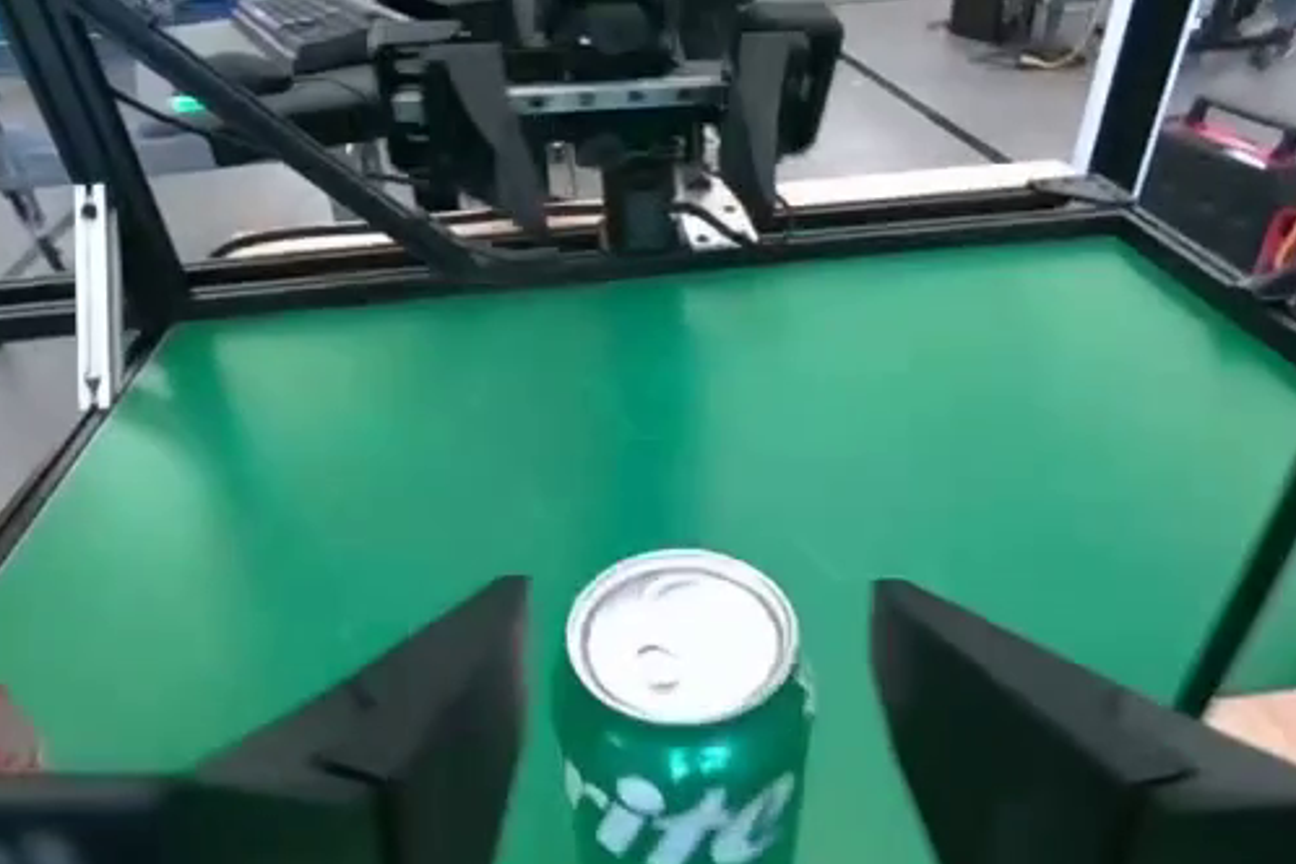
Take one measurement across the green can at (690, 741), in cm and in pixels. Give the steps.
Real size ≈ 5.7 cm
Opposite edges: (558, 741), (808, 741)
Apparent size = 808 − 558 = 250 px
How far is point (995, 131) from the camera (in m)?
3.237
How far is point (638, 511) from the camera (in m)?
0.423
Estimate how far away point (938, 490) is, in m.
0.424
